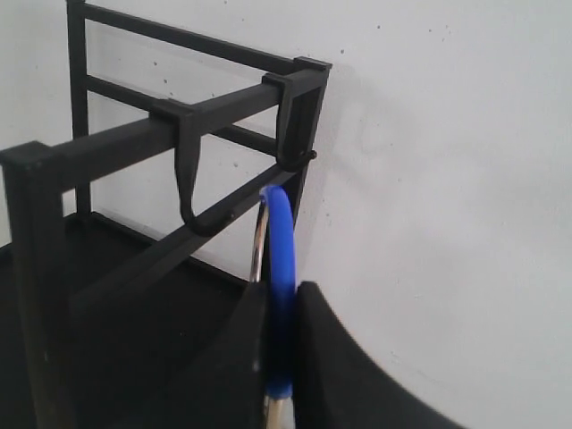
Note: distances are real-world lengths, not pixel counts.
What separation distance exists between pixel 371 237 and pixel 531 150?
125 millimetres

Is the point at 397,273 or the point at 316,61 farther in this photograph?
the point at 397,273

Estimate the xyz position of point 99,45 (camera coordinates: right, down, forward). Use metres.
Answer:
(-0.160, -0.131, 0.383)

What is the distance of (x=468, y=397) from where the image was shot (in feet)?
1.195

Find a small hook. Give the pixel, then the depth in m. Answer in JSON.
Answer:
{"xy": [299, 160], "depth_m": 0.287}

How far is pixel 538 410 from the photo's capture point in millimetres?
342

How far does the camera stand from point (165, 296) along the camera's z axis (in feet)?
1.206

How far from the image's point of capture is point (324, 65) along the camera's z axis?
0.281m

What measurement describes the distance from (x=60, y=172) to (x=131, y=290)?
0.067 m

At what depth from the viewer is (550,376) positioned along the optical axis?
1.073 feet

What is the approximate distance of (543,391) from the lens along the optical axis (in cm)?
33.4

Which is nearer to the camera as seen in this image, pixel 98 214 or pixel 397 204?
pixel 397 204

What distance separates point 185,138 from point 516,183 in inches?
8.88

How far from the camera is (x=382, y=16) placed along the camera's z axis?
28.4 centimetres

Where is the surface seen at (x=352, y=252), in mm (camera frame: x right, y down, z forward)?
(55, 45, 358)

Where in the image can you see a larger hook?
[191, 192]

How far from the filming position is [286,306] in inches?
3.97

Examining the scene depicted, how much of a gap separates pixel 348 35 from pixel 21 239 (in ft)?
0.799
